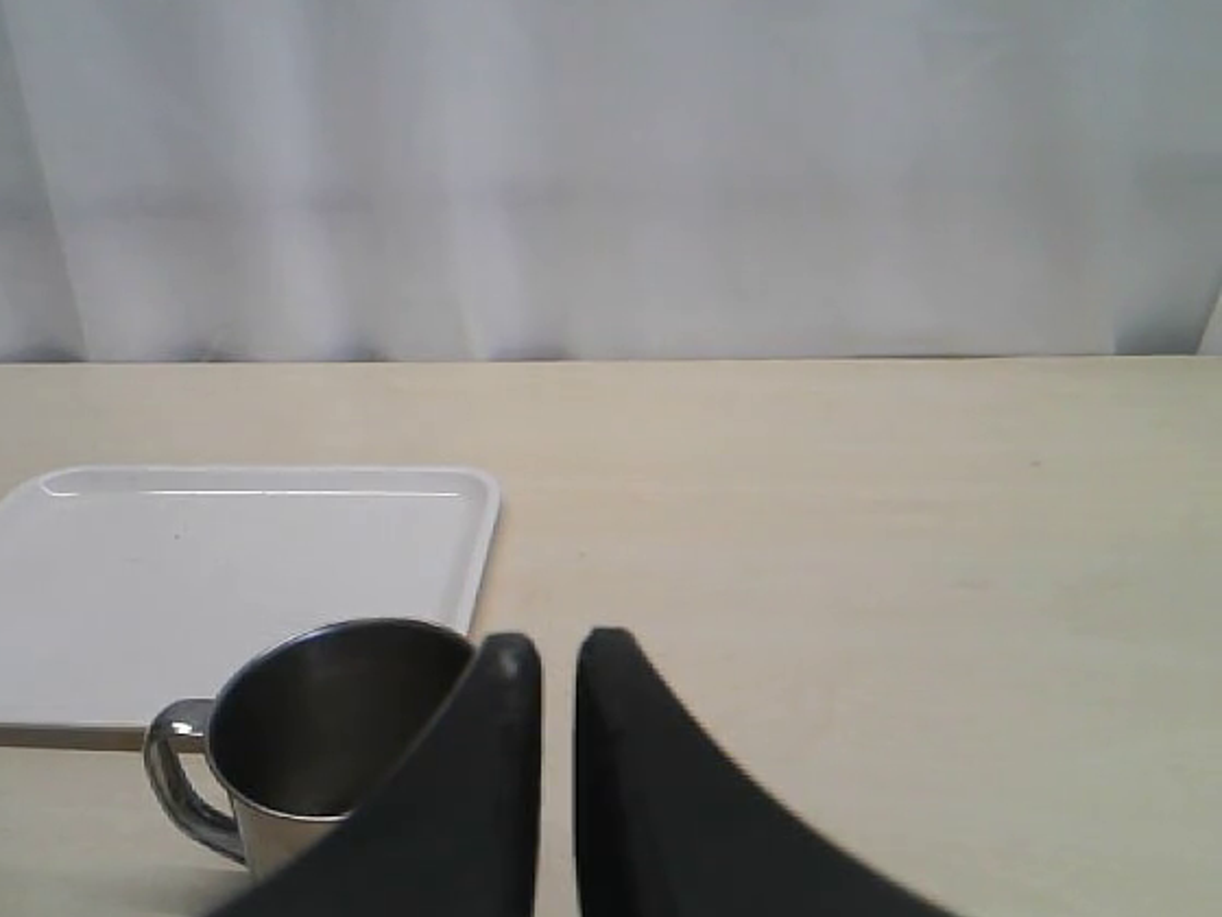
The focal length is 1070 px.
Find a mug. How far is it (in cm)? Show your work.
Pixel: (321, 715)
Opposite edges: (179, 826), (424, 622)
Apparent size = sqrt((424 - 179)**2 + (826 - 622)**2) = 319 px
Real size ~ 9.8 cm
Depth = focal length * real size / apparent size = 1070 * 9.8 / 319 = 32.9 cm
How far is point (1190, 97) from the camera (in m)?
0.591
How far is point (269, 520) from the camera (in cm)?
56.3
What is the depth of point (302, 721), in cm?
34.7
